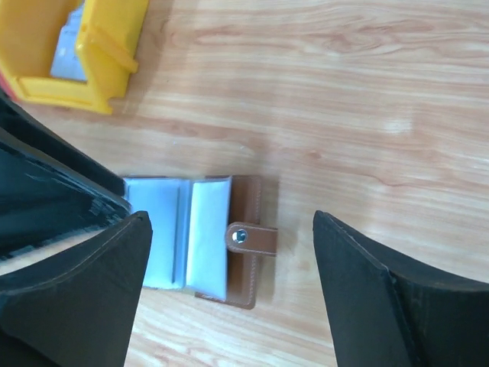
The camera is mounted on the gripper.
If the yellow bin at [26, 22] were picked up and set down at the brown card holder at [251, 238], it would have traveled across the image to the right.
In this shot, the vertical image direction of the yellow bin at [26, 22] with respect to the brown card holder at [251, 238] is up.
